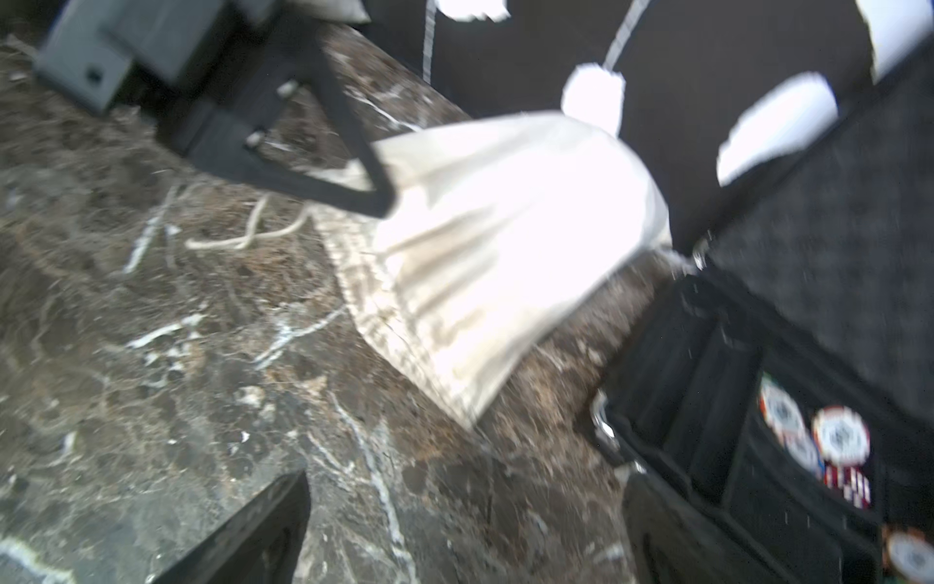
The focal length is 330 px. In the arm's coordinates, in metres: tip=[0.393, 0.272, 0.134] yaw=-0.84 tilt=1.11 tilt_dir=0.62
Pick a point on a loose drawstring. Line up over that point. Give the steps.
Loose drawstring: at (247, 237)
Spot straight below the gripper: (418, 522)
Offset right in the picture ≈ -0.152 m
Offset up in the picture ≈ 0.175 m
Picture right, in the arm's axes = (cos(yaw), sin(yaw)) = (cos(-0.84), sin(-0.84)) = (0.667, -0.745)
Picture up, in the arm's axes = (-sin(yaw), cos(yaw)) = (0.745, 0.667)
Move = offset right × picture right + offset up × picture up = -0.152 × (0.667, -0.745) + 0.175 × (0.745, 0.667) = (0.029, 0.230) m
New position = tip + move = (0.393, 0.272) + (0.029, 0.230) = (0.422, 0.502) m
Distance to move = √(0.029² + 0.230²) = 0.232 m
Lined up already (within 0.02 m)? 0.232 ≥ 0.02, so no
